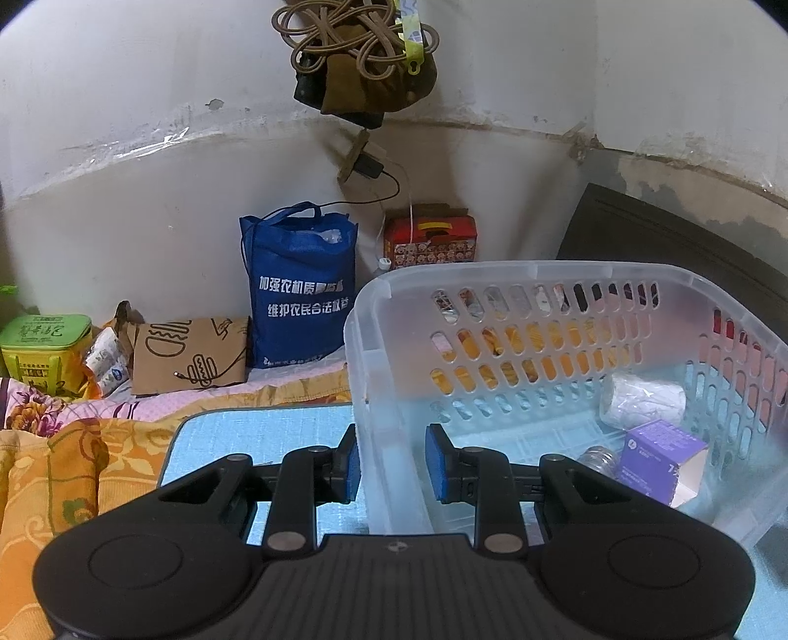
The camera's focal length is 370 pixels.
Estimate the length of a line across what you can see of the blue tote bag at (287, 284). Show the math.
Real size: about 23.8 cm
Edges: (250, 288), (354, 277)
Apparent size = sqrt((354 - 250)^2 + (288 - 277)^2) = 105 px
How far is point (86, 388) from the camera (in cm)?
66.1
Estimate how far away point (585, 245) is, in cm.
108.0
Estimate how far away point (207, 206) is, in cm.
72.6
